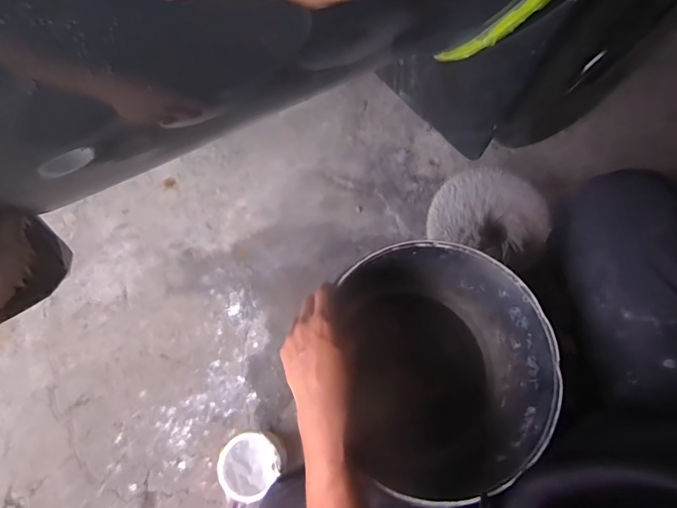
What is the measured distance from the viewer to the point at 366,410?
0.63 m

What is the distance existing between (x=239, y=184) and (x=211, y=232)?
0.13 m

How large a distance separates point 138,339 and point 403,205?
636 mm

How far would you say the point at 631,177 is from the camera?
0.53 m

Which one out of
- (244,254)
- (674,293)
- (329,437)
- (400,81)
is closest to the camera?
(329,437)

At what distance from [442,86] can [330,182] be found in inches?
16.97

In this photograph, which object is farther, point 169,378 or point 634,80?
point 634,80

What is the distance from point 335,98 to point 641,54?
0.70 meters

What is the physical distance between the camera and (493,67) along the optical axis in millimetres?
510

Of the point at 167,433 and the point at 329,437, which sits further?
the point at 167,433

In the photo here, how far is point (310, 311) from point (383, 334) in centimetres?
23.7

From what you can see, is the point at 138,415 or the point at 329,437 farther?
the point at 138,415

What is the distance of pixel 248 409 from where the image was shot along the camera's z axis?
0.81 meters

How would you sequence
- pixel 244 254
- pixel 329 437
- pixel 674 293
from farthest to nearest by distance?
pixel 244 254 > pixel 674 293 > pixel 329 437

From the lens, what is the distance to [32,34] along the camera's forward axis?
44.4 centimetres

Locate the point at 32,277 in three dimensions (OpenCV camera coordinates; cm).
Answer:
(-21.9, 1.7, 30.2)

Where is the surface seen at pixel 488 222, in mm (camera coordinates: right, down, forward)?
(265, -56, 717)

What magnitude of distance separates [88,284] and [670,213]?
98.6 cm

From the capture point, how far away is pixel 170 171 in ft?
3.22

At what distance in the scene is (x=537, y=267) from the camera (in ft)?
2.22

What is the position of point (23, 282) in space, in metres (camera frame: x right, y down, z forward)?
(-0.219, 0.020, 0.293)

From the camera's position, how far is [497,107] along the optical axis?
0.55 metres

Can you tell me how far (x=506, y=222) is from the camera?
726 millimetres
